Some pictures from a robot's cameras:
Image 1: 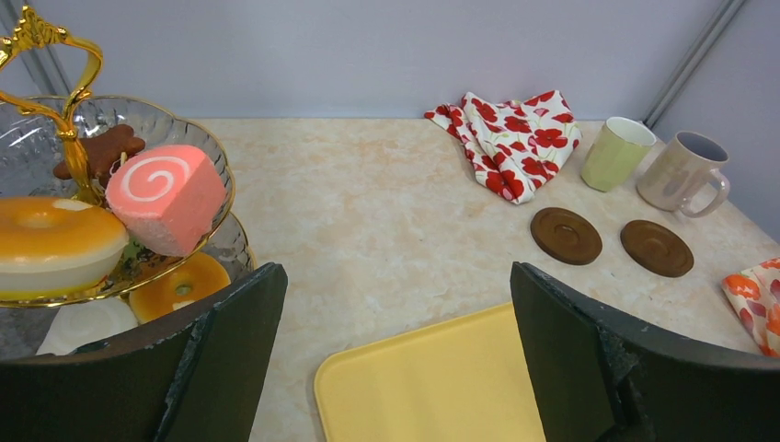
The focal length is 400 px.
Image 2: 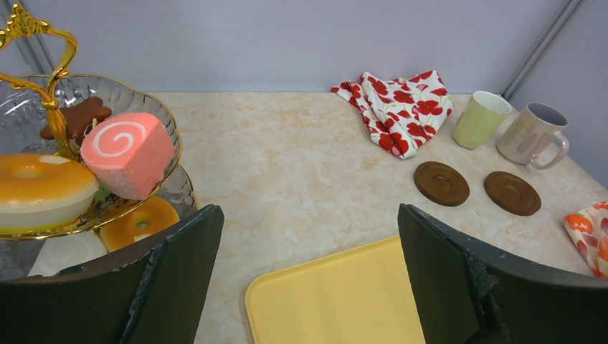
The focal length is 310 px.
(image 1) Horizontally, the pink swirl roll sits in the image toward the left.
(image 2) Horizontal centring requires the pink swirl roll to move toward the right.
